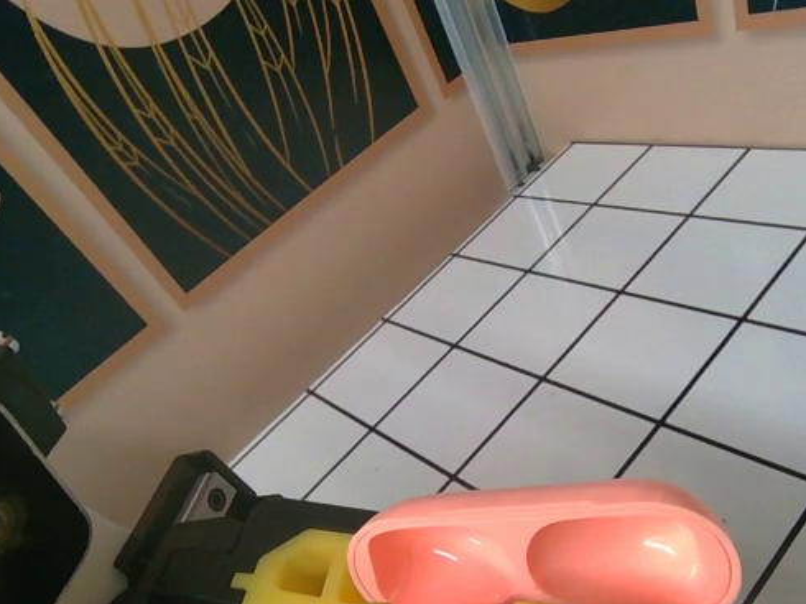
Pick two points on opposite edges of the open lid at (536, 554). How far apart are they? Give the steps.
Real size ~ 5.8 cm
Endpoints: (347, 554), (736, 554)
Size in the image = 736 - 347 = 389 px
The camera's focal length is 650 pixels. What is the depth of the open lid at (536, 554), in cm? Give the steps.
Distance from the camera = focal length * real size / size in the image = 650 * 5.8 / 389 = 9.7 cm
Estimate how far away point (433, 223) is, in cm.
72.3
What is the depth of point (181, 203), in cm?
55.5
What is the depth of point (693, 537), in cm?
8.6
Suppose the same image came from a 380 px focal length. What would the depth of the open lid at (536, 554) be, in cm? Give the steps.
Distance from the camera = focal length * real size / size in the image = 380 * 5.8 / 389 = 5.7 cm
